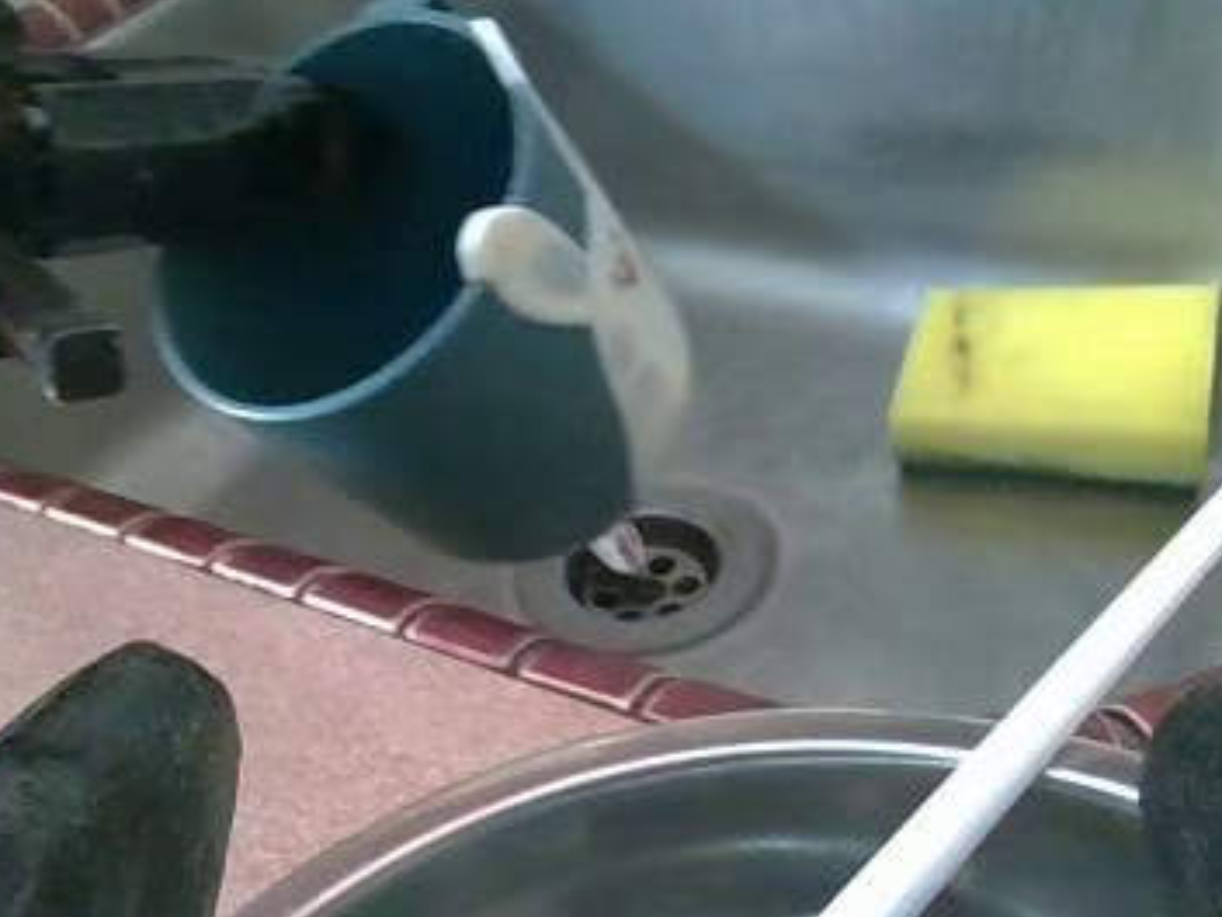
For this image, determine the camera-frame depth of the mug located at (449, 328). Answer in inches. Roughly 9.0 inches
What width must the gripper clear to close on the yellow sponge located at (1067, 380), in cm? Roughly 9.1 centimeters
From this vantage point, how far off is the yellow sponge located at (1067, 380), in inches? Roughly 16.9 inches
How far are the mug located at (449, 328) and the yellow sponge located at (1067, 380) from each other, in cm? Roughly 26.7 centimeters
